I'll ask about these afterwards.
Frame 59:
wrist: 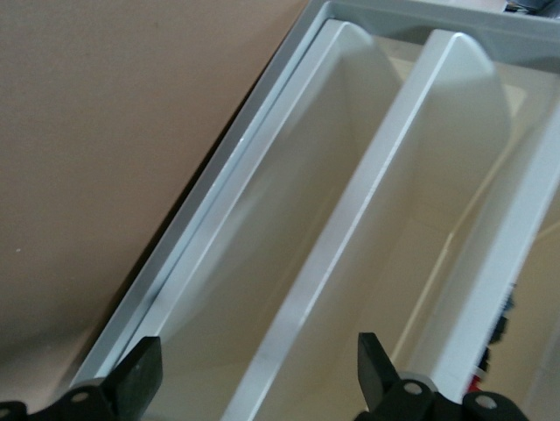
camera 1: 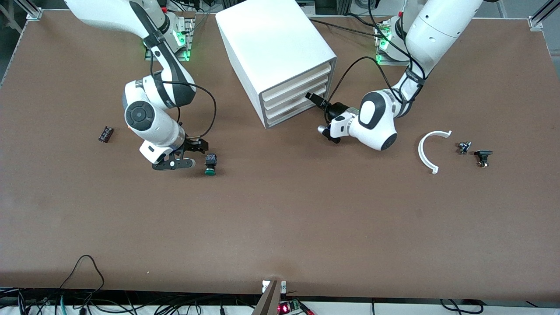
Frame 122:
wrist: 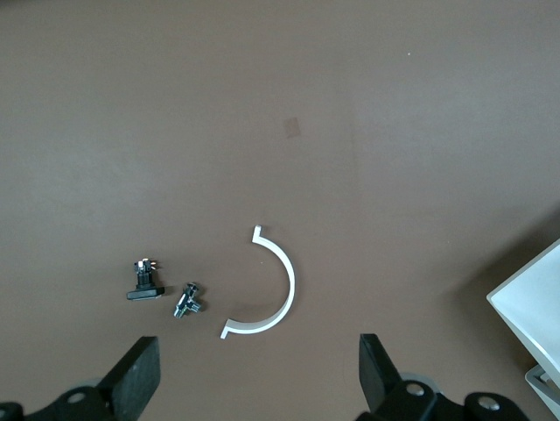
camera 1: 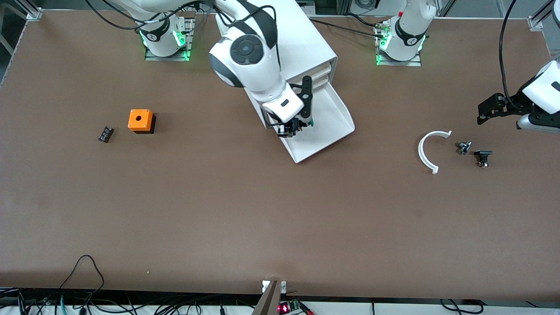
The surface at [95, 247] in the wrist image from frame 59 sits 0.155 m from the camera.
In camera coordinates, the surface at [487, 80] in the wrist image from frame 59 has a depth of 0.180 m.
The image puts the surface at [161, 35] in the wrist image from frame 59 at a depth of 0.135 m.
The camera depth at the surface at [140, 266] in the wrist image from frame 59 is 0.183 m.
